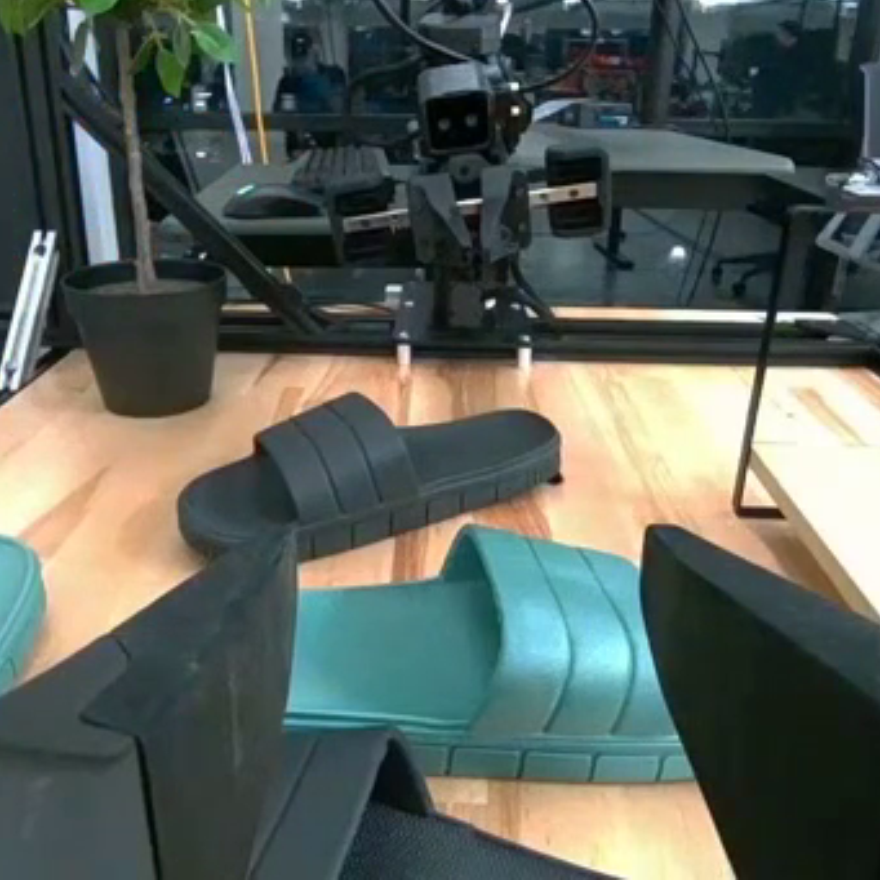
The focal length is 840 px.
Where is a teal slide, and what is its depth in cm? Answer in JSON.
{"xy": [530, 669], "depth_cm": 28.7}
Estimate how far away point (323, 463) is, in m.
0.446
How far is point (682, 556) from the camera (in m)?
0.094
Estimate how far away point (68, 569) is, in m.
0.436
